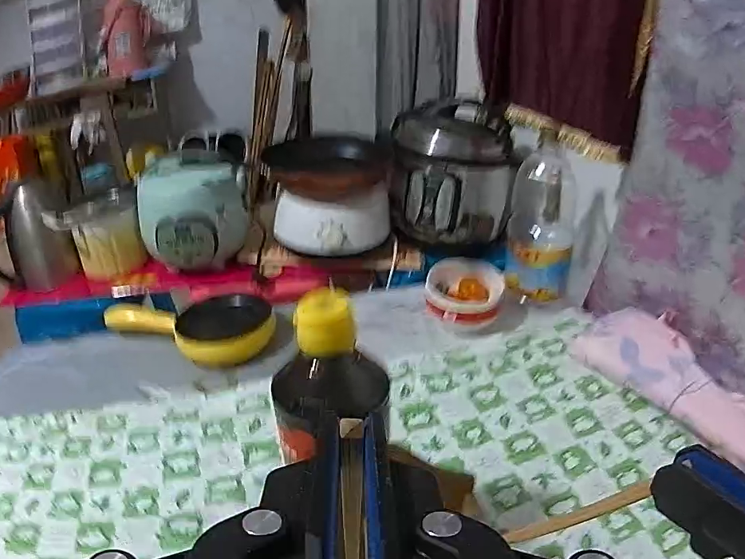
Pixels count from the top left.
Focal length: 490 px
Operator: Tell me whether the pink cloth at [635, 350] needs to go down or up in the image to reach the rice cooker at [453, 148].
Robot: up
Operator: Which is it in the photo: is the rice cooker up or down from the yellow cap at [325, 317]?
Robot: up
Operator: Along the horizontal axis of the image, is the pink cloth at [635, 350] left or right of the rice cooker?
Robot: right
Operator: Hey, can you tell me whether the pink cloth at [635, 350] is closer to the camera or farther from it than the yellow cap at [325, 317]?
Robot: farther
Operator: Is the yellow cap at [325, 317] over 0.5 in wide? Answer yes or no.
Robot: yes
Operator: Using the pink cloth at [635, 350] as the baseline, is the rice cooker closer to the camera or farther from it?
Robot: farther
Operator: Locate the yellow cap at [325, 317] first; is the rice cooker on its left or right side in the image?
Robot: right
